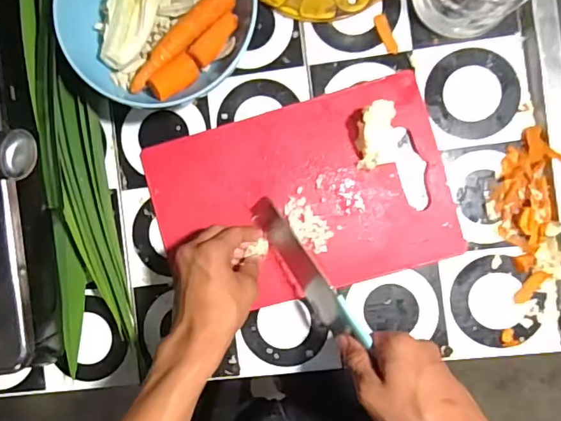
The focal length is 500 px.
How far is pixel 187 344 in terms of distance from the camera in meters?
0.379

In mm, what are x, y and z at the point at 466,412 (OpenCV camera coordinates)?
(124, 138, 364)

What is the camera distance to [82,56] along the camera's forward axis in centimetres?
43.3

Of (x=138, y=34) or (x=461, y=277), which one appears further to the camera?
(x=461, y=277)

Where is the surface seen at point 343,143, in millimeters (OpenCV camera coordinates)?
(56, -63, 493)

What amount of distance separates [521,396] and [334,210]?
1.016 meters

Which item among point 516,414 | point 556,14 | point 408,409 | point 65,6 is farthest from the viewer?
point 516,414

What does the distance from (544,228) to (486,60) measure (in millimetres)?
163

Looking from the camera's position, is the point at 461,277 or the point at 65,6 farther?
the point at 461,277

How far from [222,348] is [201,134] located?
0.712ft

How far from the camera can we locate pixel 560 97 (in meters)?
0.499

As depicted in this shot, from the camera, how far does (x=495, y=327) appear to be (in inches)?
19.91

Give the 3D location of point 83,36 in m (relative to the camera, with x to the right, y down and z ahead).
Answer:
(-0.183, -0.161, 0.441)

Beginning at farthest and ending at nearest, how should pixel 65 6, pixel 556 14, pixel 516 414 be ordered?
1. pixel 516 414
2. pixel 556 14
3. pixel 65 6

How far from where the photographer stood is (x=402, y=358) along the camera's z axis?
39.0 centimetres

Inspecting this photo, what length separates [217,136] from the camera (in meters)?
0.495

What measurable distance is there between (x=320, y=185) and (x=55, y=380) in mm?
332

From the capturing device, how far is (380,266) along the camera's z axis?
0.493m

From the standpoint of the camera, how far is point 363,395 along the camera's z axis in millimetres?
387

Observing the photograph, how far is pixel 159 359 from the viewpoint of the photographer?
374 millimetres

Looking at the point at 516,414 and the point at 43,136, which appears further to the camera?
the point at 516,414

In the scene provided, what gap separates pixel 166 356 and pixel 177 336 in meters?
0.019

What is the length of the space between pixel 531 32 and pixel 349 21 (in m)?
0.160
